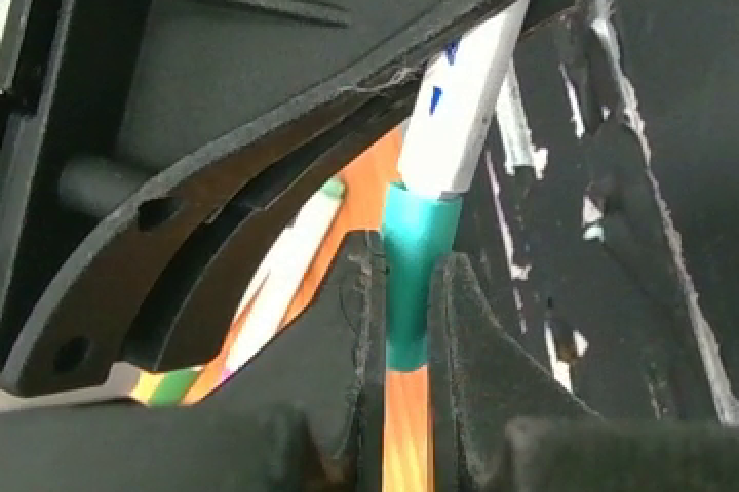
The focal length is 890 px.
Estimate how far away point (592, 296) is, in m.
0.279
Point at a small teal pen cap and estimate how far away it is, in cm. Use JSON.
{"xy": [417, 232], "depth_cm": 14.0}
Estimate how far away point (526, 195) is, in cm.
30.5
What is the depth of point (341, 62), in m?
0.142
